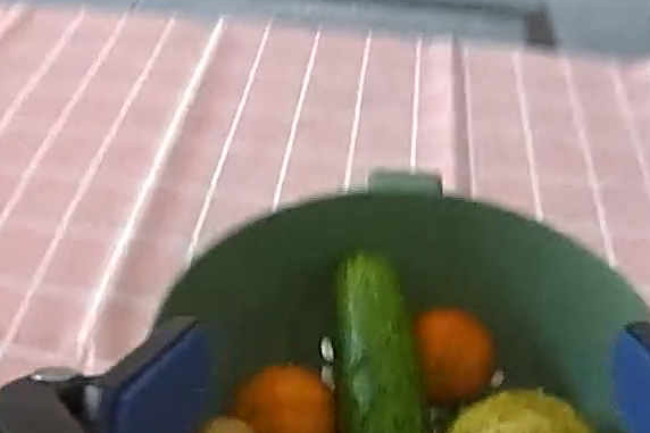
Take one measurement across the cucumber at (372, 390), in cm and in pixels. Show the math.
Physical span ≈ 3.3 cm
Edges: (336, 395), (422, 385)
Span in the image = √((422 - 336)² + (395 - 385)²) = 87 px
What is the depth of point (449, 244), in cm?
36.4
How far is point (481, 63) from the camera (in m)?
0.622
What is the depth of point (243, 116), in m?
0.535
